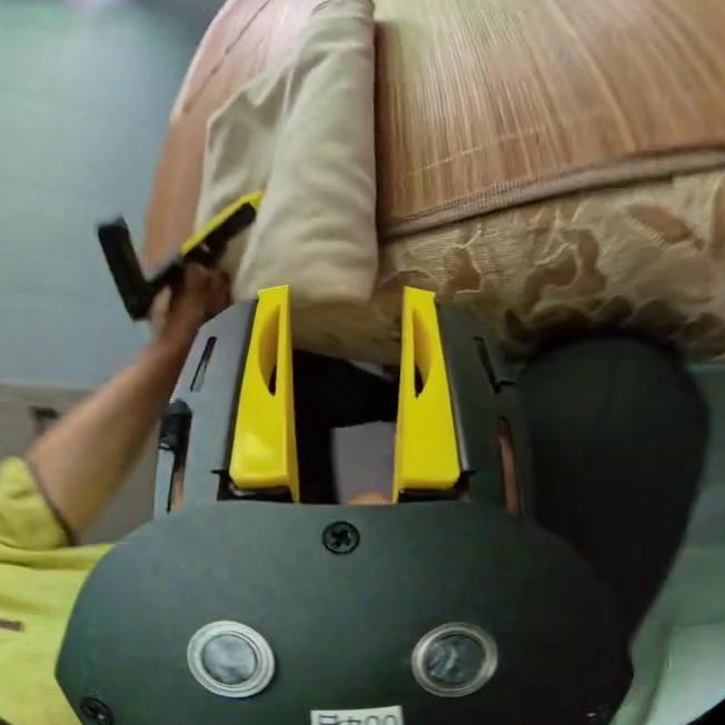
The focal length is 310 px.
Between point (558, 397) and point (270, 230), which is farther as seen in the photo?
point (270, 230)

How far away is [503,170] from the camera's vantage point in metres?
0.153

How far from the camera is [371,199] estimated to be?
19.6 centimetres

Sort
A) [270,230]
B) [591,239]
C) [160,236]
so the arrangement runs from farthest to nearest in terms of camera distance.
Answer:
[160,236], [270,230], [591,239]

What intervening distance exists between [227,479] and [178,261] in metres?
0.332

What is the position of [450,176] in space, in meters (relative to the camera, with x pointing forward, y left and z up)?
(0.179, -0.062, 0.122)

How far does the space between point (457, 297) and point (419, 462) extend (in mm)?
151

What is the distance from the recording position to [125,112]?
3.437ft

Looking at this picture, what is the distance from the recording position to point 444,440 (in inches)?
2.89

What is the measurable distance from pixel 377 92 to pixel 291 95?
0.086m

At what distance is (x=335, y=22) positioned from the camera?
17.8 cm

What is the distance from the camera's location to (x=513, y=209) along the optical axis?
0.154 metres

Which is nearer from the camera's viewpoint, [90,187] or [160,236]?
[160,236]

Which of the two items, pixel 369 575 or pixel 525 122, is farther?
pixel 525 122

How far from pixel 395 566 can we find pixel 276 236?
0.221 metres

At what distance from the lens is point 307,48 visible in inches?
7.48

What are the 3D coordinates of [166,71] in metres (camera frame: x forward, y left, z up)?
(1.115, 1.254, 1.773)

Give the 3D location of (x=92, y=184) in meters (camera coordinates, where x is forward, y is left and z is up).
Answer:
(1.054, 1.440, 0.869)

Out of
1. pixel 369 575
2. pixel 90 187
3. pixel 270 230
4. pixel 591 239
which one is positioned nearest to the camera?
pixel 369 575

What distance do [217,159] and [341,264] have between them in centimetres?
32.4

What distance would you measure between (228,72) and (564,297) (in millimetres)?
877

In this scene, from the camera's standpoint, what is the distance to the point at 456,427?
0.076 meters

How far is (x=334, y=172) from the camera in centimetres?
18.8
